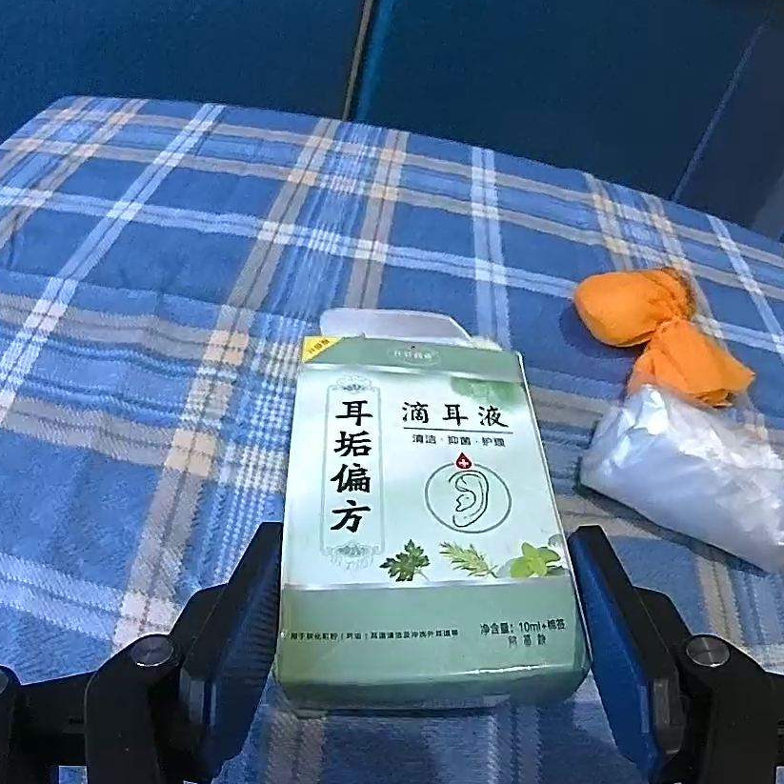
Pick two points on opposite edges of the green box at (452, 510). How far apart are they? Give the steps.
Physical span ≈ 5.5 cm
Edge pixels: (283, 510), (557, 510)
Apparent span = 557 − 283 = 274 px
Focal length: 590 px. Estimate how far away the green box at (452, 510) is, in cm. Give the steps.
Distance from the camera = focal length × physical span / apparent span = 590 × 5.5 / 274 = 11.8 cm
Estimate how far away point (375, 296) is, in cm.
20.3
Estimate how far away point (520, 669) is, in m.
0.095
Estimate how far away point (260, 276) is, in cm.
19.8
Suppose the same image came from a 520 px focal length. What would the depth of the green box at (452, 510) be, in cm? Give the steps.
Distance from the camera = focal length × physical span / apparent span = 520 × 5.5 / 274 = 10.4 cm
